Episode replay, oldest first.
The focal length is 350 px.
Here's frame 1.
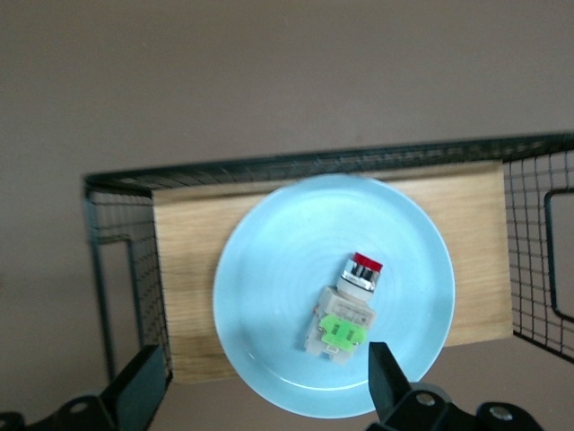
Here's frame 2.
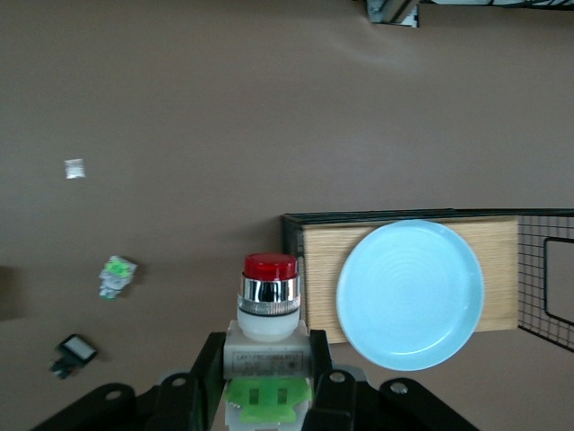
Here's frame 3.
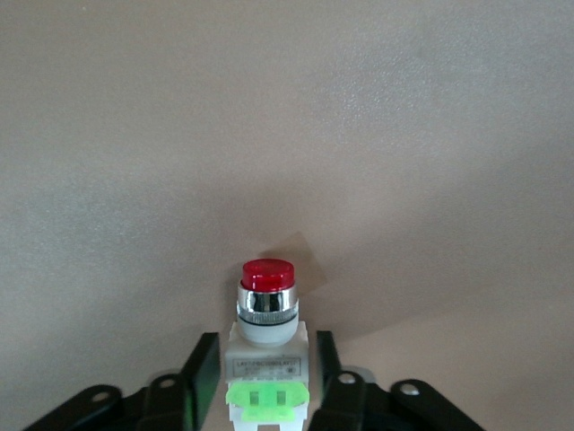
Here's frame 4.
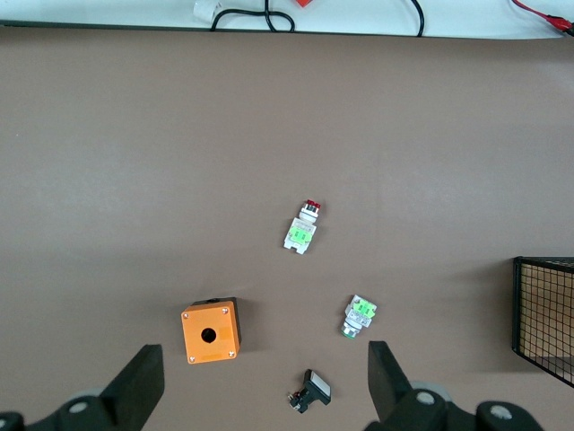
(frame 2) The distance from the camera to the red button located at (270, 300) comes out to 14.7 cm.
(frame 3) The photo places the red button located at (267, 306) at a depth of 14.7 cm.
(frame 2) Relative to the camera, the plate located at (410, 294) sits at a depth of 43.0 cm.
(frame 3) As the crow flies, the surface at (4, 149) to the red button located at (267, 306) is 13.6 cm.
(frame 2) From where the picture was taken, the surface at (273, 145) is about 56.8 cm away.
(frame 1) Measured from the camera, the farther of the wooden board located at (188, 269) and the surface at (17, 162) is the surface at (17, 162).
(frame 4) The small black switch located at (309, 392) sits 53.8 cm from the camera.
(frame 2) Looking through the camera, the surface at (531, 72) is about 60.7 cm away.
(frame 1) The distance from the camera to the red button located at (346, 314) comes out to 24.7 cm.
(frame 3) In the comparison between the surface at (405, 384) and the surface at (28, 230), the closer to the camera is the surface at (405, 384).
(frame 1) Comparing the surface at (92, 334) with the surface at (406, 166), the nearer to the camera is the surface at (406, 166).
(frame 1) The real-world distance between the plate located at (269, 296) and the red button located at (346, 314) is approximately 6.2 cm.
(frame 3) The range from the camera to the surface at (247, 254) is 16.6 cm.
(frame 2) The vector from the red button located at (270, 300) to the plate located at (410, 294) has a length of 33.0 cm.
